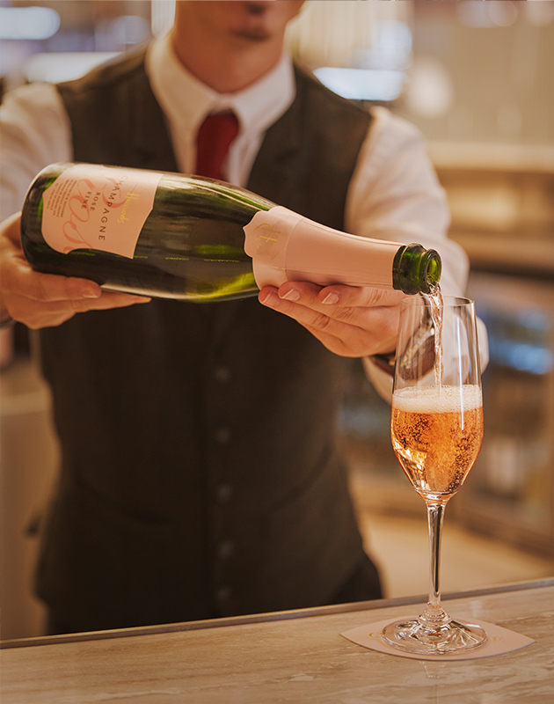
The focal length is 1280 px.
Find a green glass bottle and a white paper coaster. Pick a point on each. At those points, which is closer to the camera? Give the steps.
Green glass bottle: pixel (197, 237), depth ≈ 93.4 cm
White paper coaster: pixel (486, 649), depth ≈ 76.4 cm
Comparison: 76.4 < 93.4
Closer to the camera: white paper coaster
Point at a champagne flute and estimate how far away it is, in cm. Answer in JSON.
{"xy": [435, 443], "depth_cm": 79.2}
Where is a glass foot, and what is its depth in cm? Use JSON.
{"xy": [433, 636], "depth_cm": 78.2}
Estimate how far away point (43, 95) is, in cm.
119.5
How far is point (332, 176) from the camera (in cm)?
120.0
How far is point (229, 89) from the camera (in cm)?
119.4
